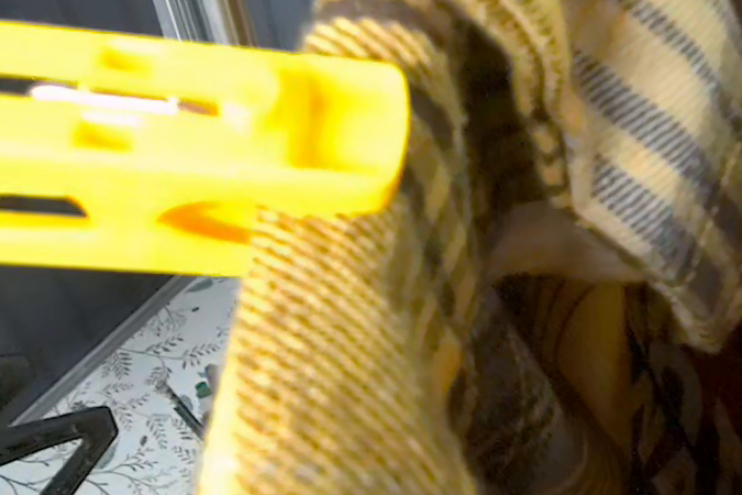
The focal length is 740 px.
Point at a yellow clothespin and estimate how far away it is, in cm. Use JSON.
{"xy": [10, 143], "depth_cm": 6.0}
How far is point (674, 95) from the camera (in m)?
0.097
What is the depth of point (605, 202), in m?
0.098
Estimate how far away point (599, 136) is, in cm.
9.6
